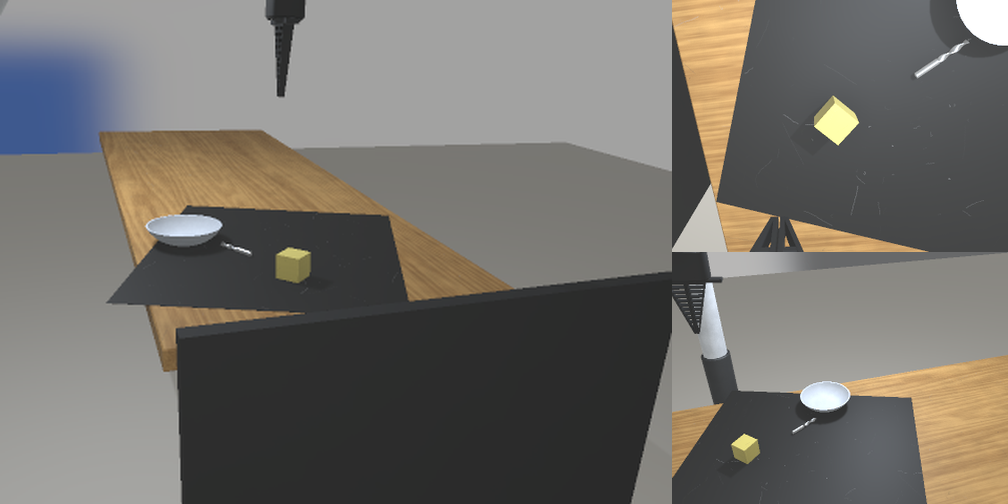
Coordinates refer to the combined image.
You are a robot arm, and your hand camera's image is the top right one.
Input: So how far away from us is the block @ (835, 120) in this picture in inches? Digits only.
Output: 15.0
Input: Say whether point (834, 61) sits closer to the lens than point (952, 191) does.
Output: Yes.
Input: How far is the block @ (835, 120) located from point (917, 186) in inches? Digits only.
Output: 6.4
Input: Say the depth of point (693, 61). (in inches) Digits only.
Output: 14.9
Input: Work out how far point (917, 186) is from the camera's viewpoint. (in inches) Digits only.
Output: 18.2
